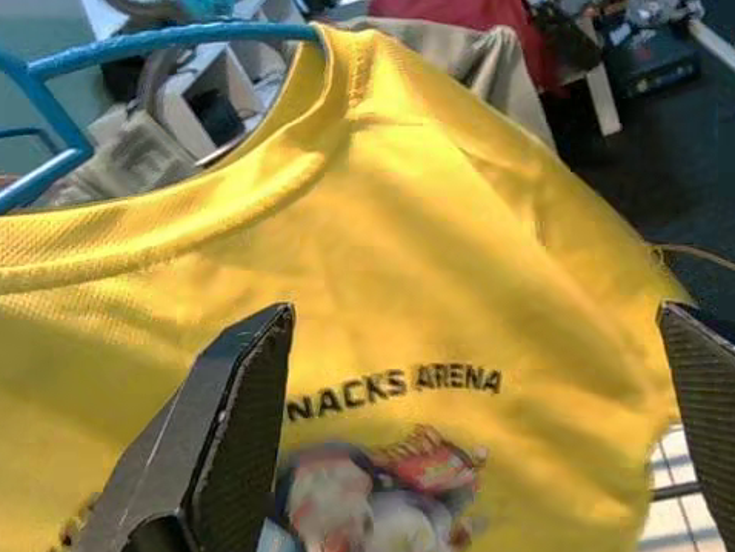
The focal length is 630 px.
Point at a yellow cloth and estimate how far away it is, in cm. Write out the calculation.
Location: (472, 292)
Edge pixels: (305, 539), (307, 47)
Apparent span = √((307 - 305)² + (539 - 47)²) = 492 px
Real span ≈ 21.1 cm
Distance from the camera = focal length × real span / apparent span = 630 × 21.1 / 492 = 27.0 cm
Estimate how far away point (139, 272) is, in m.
0.219
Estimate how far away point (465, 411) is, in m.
0.299
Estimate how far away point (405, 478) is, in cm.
29.4
